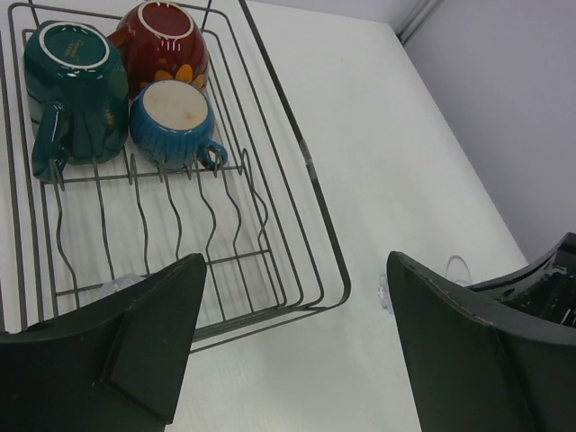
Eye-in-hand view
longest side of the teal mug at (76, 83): 4.9 in
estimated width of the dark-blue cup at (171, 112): 3.3 in
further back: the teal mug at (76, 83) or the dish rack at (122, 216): the dish rack
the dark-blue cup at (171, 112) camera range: 13.4 in
